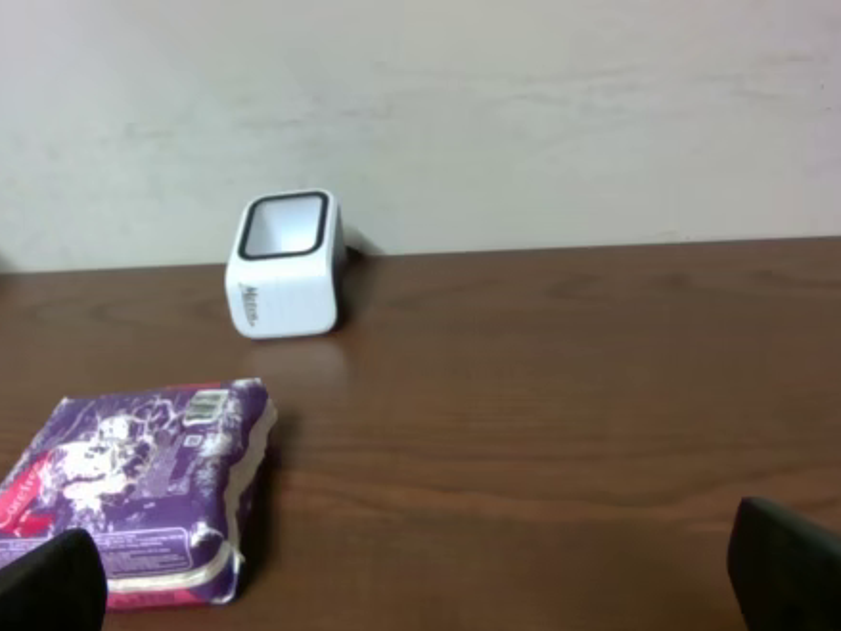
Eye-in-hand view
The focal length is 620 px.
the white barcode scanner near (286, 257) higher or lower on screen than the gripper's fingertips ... higher
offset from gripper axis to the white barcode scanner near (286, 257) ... 9 centimetres left; 7 centimetres down
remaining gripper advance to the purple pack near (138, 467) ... 18 centimetres
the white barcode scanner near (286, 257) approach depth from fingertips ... 41 centimetres
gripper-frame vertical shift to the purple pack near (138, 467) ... 11 centimetres down
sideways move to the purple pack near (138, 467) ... 13 centimetres left
